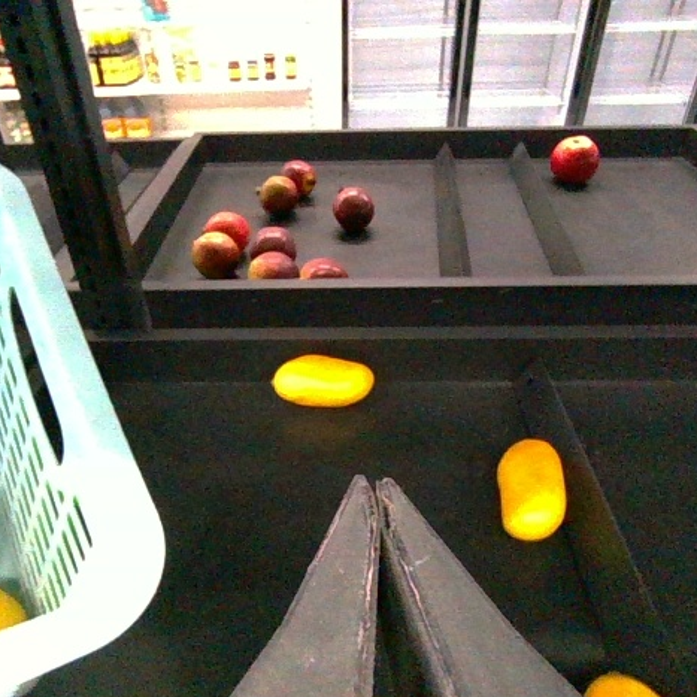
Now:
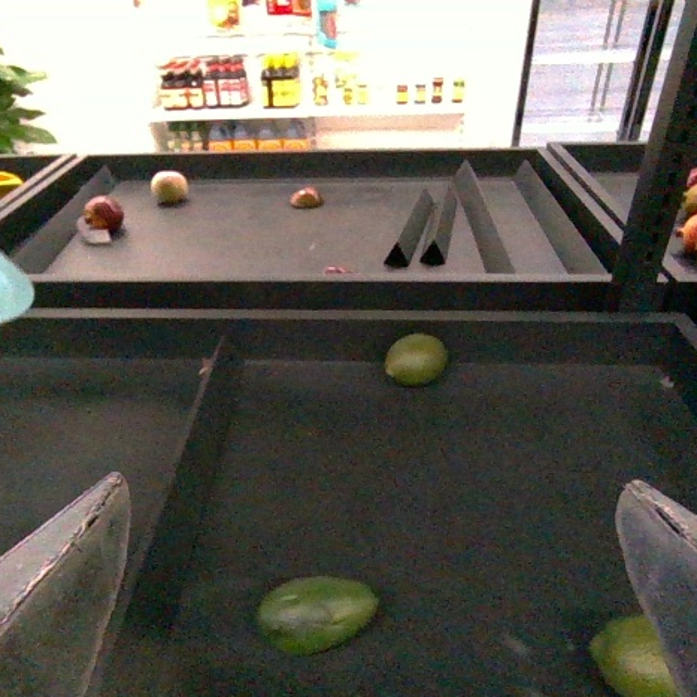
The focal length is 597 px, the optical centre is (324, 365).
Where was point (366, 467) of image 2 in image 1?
hidden
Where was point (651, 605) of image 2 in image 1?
on the gripper
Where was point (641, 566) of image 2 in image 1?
on the gripper
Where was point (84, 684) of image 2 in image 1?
on the gripper
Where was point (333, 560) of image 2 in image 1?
hidden
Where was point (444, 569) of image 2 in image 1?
hidden
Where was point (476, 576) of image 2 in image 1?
hidden
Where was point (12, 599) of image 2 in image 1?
on the gripper
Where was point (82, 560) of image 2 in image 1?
on the gripper
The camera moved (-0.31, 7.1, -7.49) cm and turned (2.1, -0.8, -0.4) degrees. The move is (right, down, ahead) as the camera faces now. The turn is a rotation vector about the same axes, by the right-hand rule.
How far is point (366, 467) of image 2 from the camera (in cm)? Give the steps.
Match in image 1: hidden, so can't triangulate
Depth by eye ≈ 68.0 cm
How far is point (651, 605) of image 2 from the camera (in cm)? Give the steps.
Match in image 1: it moves with the camera, so can't triangulate
Depth by eye ≈ 9.0 cm
